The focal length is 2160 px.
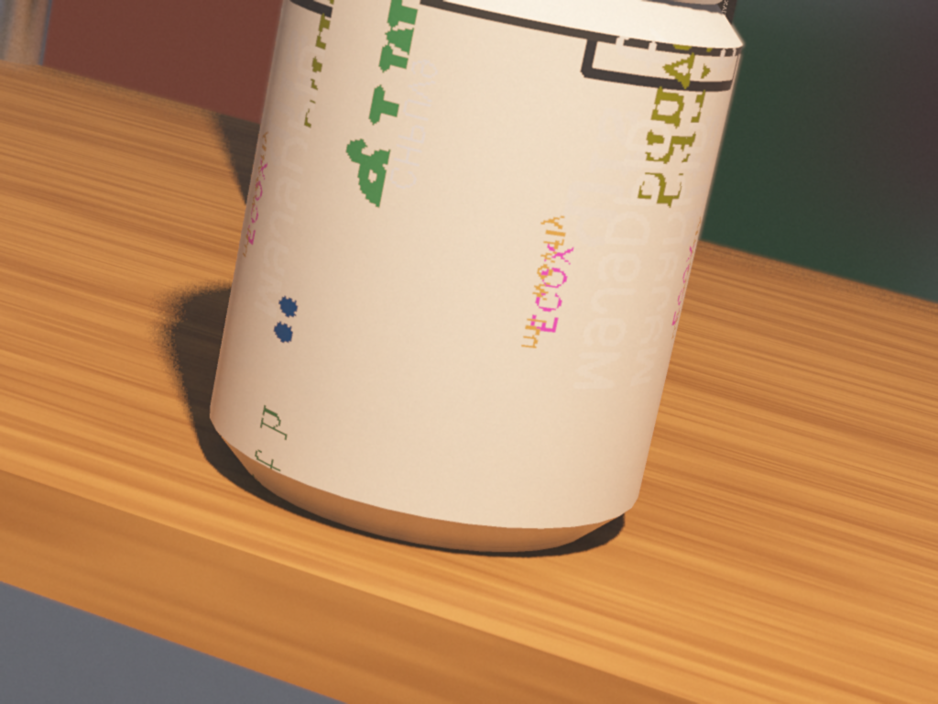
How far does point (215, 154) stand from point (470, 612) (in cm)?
30.1

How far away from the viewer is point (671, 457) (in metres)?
0.368

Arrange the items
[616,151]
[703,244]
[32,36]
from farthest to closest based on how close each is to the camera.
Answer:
[32,36], [703,244], [616,151]

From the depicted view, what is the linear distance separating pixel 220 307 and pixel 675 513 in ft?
0.359

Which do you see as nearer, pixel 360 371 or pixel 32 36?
pixel 360 371

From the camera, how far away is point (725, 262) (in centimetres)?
55.6

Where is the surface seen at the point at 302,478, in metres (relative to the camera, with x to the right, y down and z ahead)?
(-0.023, 0.017, 0.296)

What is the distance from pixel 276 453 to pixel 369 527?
0.016 meters

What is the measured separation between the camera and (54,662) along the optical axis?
288.5 centimetres

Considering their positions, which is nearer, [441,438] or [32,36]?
[441,438]

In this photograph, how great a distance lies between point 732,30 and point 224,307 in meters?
0.137

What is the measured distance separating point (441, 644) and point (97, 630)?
2812mm

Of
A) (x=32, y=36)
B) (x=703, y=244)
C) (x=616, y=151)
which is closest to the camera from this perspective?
(x=616, y=151)

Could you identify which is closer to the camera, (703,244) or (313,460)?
(313,460)

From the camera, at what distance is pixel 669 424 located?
0.388 m

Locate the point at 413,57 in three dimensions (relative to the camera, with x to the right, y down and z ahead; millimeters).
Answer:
(-7, -38, 280)

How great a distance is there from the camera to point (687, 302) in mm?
497

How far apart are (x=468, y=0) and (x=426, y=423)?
0.056 meters

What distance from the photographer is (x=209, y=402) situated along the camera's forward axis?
13.55 inches

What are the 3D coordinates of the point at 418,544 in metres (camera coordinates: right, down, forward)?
(-0.007, 0.027, 0.299)

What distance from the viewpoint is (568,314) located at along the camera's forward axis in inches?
11.36

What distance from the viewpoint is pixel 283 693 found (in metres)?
2.937

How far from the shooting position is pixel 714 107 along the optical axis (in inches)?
11.67
